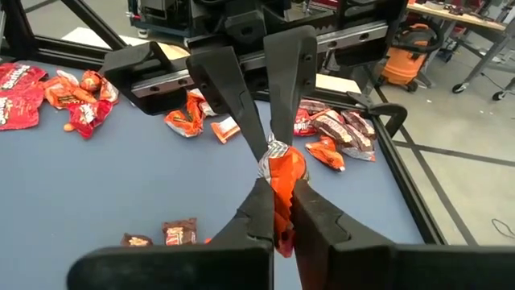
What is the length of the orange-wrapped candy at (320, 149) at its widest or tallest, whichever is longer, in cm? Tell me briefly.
The longest side of the orange-wrapped candy at (320, 149) is approximately 7.1 cm.
